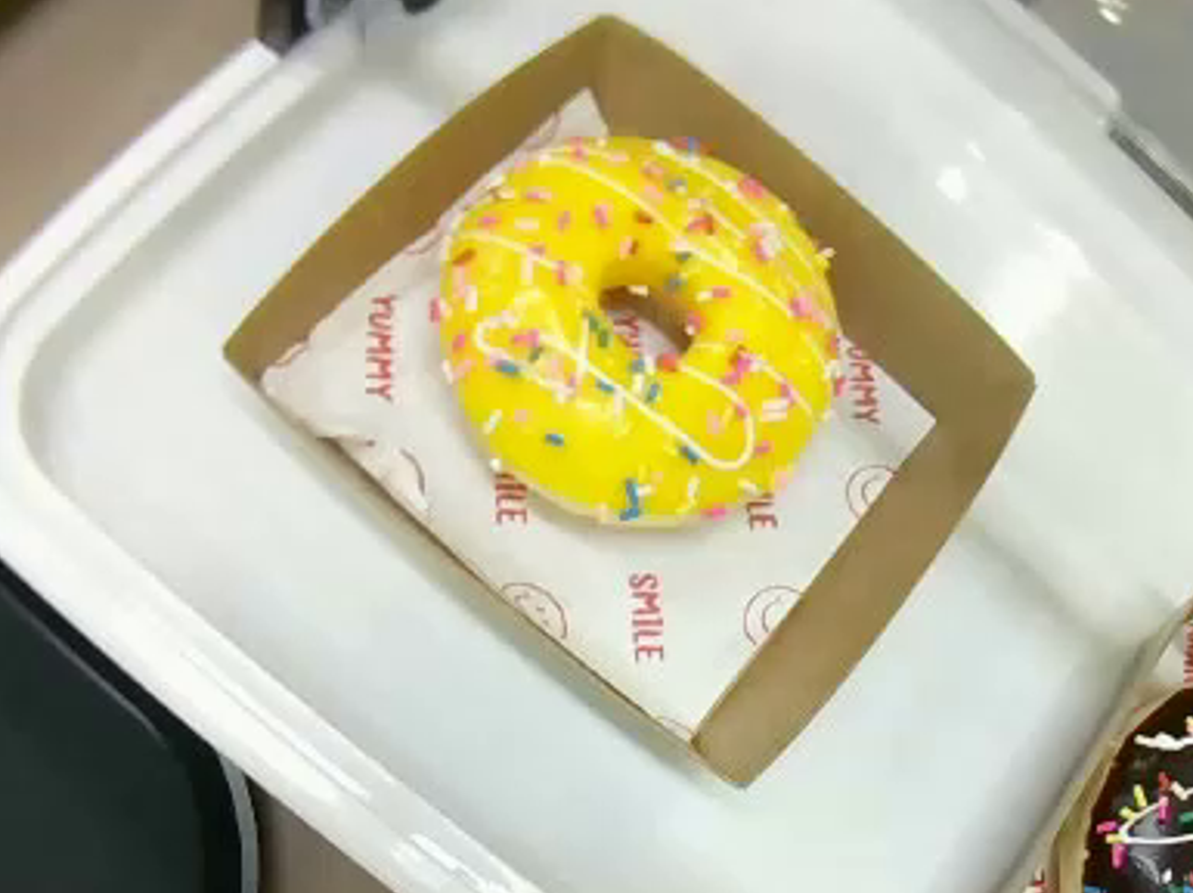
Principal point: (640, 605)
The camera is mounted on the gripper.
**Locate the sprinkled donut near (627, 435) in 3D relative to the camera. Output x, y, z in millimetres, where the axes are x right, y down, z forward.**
(-2, -35, 228)

